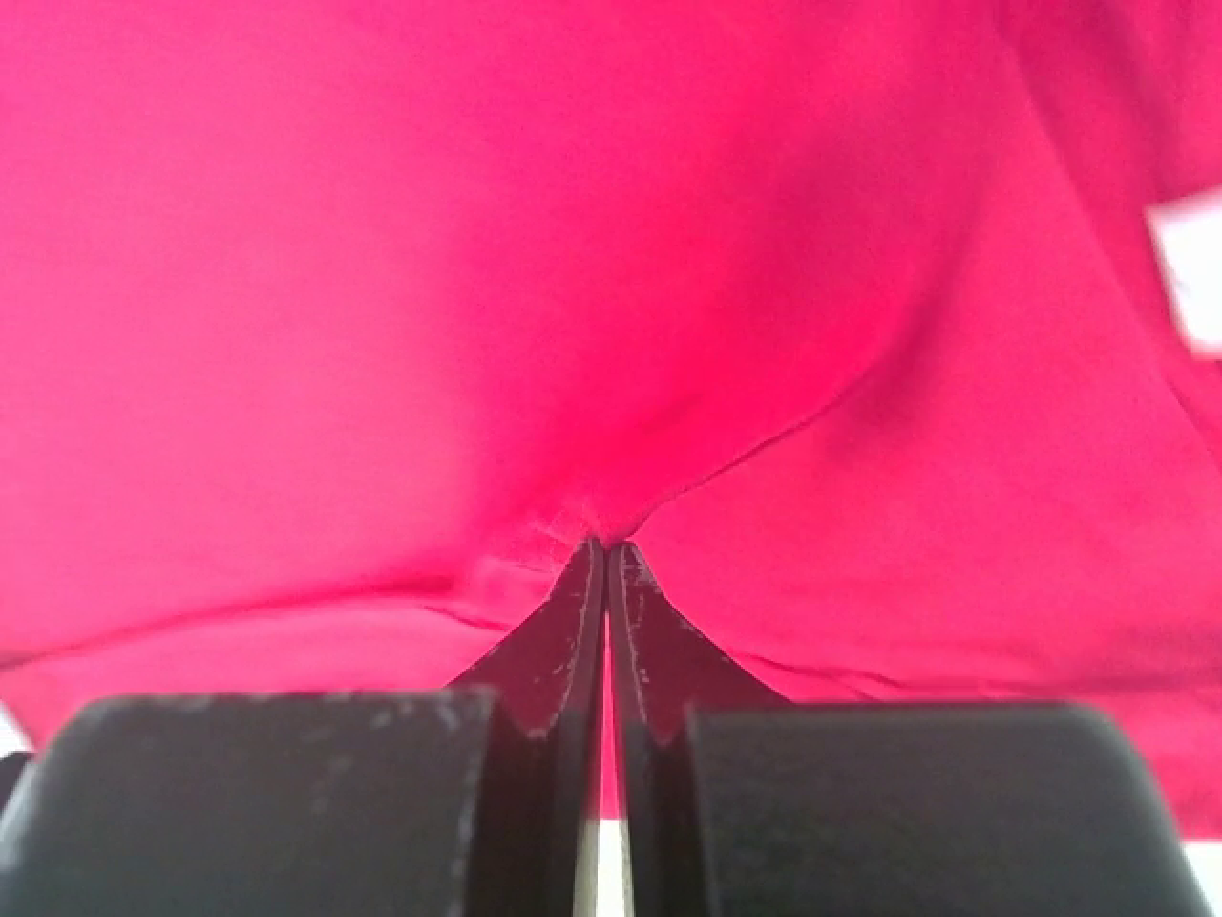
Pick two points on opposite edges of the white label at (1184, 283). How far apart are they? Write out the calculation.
Real size ~ 2.5 cm
Opposite edges: (1184, 201), (1184, 337)
Apparent size = 337 - 201 = 136 px
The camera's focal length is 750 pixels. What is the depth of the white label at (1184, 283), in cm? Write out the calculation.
Depth = focal length * real size / apparent size = 750 * 2.5 / 136 = 13.8 cm
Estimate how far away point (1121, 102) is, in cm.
13.4
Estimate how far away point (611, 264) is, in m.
0.185
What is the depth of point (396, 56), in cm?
18.9
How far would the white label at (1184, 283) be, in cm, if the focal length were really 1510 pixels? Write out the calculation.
Depth = focal length * real size / apparent size = 1510 * 2.5 / 136 = 27.8 cm
